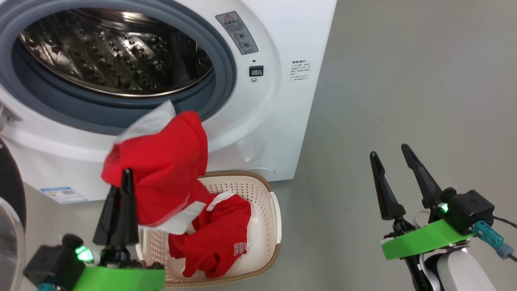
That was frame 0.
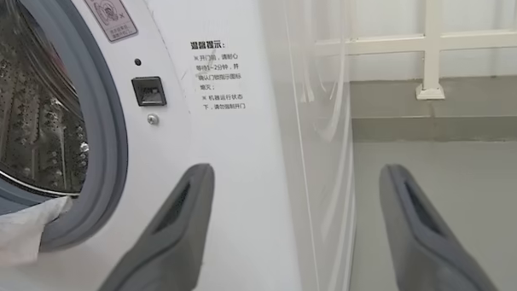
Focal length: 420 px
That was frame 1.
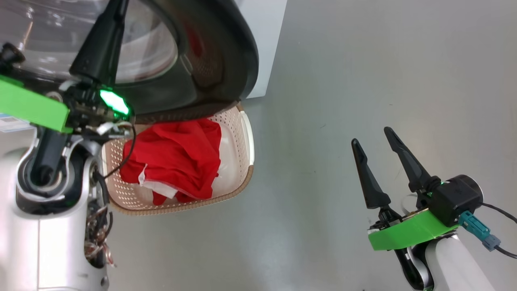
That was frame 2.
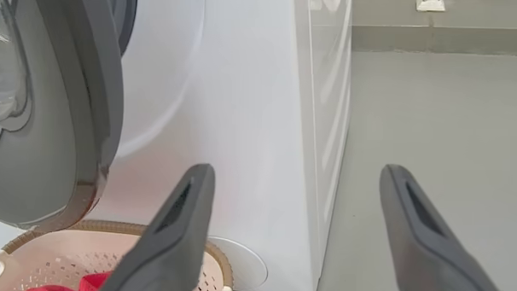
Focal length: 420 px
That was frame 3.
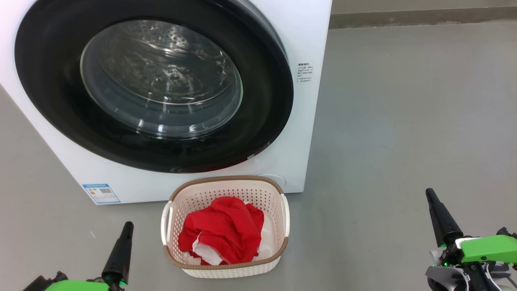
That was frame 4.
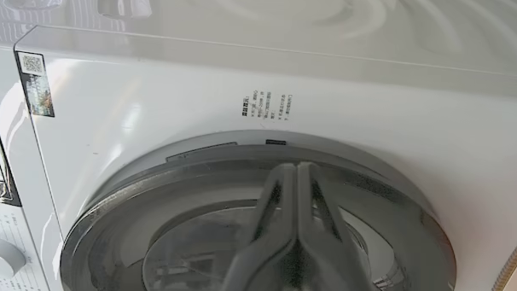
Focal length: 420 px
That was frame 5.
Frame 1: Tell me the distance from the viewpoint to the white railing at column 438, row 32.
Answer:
109.8 cm
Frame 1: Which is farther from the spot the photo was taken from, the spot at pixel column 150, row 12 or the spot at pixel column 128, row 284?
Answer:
the spot at pixel column 150, row 12
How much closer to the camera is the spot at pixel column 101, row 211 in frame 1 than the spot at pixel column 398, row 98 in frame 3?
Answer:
57.0 cm
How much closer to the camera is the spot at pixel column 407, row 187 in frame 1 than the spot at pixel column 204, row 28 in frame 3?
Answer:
24.4 cm
